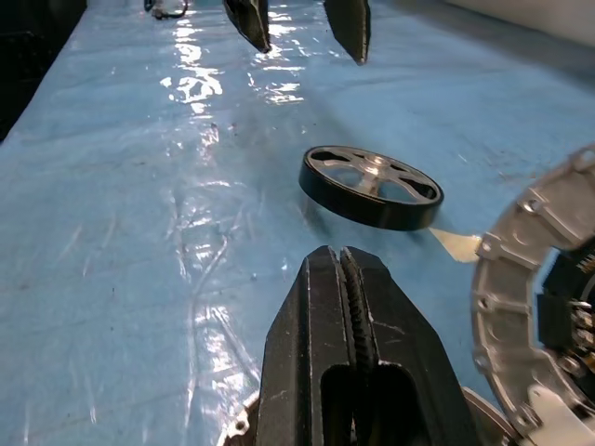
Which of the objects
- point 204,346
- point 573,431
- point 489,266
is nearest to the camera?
point 573,431

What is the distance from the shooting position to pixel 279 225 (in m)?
0.23

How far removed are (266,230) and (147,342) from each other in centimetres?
9.1

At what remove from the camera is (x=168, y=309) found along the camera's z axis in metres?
0.18

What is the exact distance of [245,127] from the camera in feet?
1.06

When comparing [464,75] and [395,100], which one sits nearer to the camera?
[395,100]

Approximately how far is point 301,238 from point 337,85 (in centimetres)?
24.9

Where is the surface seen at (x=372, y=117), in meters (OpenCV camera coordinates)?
(0.075, -0.099, 0.345)

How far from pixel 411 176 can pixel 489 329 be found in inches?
5.47

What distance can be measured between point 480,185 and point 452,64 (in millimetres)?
281

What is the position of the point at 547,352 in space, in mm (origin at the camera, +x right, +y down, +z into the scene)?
(71, 36, 101)

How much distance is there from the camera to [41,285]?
18.7 centimetres

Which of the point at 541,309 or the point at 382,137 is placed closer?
the point at 541,309

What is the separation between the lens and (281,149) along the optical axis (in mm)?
296

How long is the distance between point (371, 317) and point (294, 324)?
0.57 inches

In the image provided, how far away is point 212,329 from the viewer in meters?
0.17

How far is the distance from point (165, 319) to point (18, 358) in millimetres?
63

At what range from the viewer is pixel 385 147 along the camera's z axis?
30.4 centimetres

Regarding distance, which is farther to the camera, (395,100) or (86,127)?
(395,100)

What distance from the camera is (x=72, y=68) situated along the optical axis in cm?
42.4

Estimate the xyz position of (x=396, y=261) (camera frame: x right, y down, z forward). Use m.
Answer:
(0.058, 0.022, 0.205)

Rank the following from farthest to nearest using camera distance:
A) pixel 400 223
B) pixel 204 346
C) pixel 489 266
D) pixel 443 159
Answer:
pixel 443 159, pixel 400 223, pixel 204 346, pixel 489 266

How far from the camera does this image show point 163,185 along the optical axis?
255 millimetres
